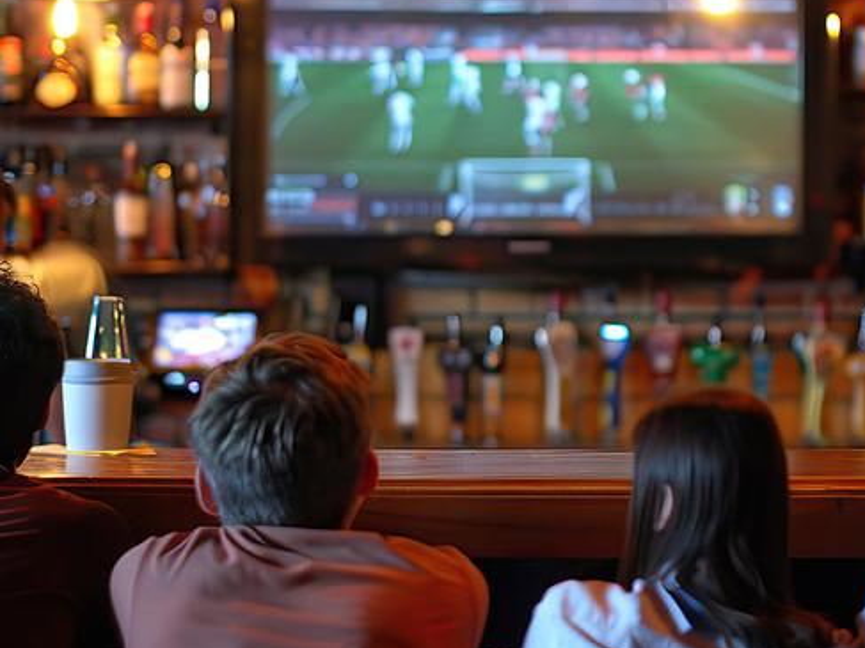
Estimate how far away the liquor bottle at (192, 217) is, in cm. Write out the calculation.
Edges: (190, 160), (190, 262)
Actual size ≈ 29.3 cm
Size in pixels = 262 - 160 = 102 px
Focal length ≈ 1620 px
Distance = focal length × actual size / size in pixels = 1620 × 29.3 / 102 = 465.4 cm
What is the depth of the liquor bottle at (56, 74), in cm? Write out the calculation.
Edges: (69, 43), (43, 107)
Actual size ≈ 19.7 cm
Size in pixels = √((69 - 43)² + (107 - 43)²) = 69 px
Distance = focal length × actual size / size in pixels = 1620 × 19.7 / 69 = 462.5 cm
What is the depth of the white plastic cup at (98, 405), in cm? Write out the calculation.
Edges: (97, 359), (97, 452)
Actual size ≈ 12.7 cm
Size in pixels = 452 - 359 = 93 px
Distance = focal length × actual size / size in pixels = 1620 × 12.7 / 93 = 221.2 cm
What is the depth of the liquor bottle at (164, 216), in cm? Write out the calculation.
Edges: (161, 161), (163, 260)
Actual size ≈ 28.2 cm
Size in pixels = √((163 - 161)² + (260 - 161)²) = 99 px
Distance = focal length × actual size / size in pixels = 1620 × 28.2 / 99 = 461.5 cm
